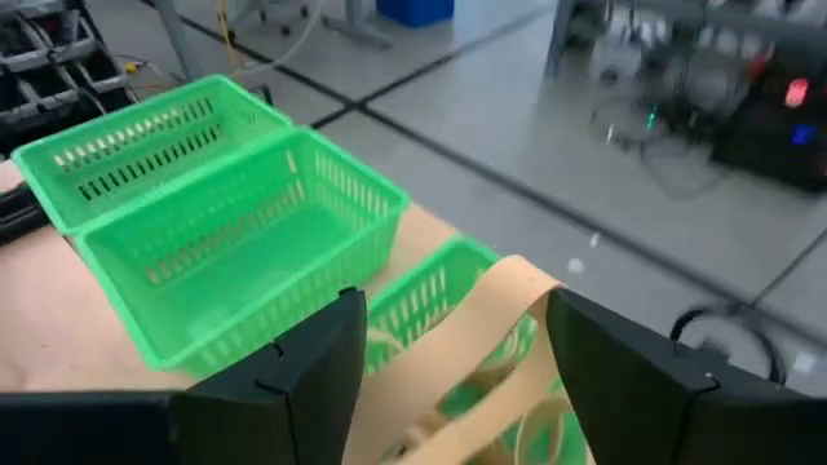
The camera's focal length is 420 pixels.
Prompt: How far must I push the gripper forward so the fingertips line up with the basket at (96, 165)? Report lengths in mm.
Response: 202 mm

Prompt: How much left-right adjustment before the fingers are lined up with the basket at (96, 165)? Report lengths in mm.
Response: 242 mm to the left

